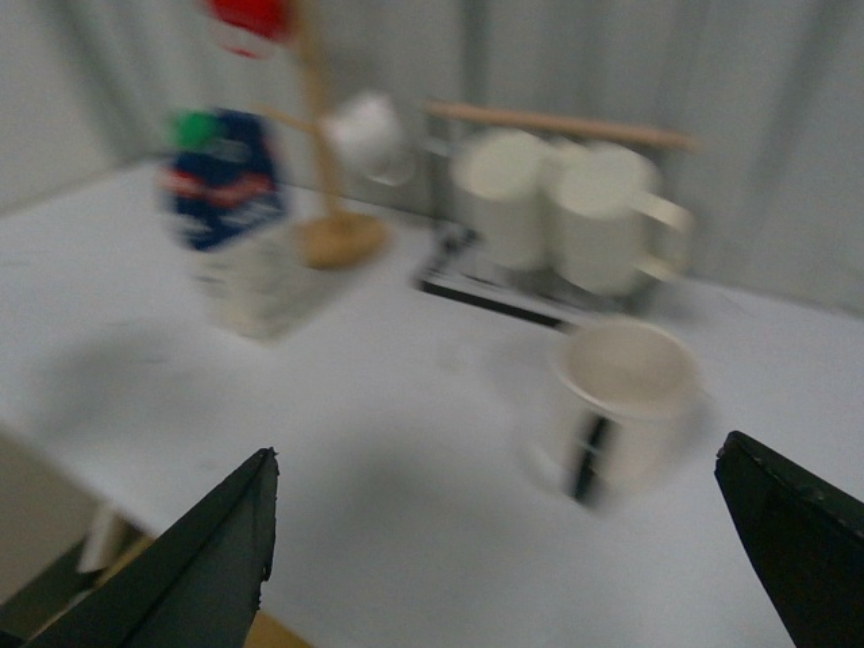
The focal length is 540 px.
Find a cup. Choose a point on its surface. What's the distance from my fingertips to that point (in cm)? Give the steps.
Where the fingertips would meet: at (474, 451), depth ≈ 10.0 cm
Cup: at (604, 199), depth ≈ 40.0 cm
Forward = object depth - fingertip depth = 40.0 - 10.0 = 30.0 cm
Right of the fingertips ≈ 12.0 cm
Down from the fingertips ≈ -12.1 cm
Total distance = √(forward² + right² + down²) = √(30.0² + 12.0² + (-12.1)²) = 34.5 cm
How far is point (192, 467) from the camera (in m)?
0.416
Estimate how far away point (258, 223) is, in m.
0.464
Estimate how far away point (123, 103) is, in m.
0.907
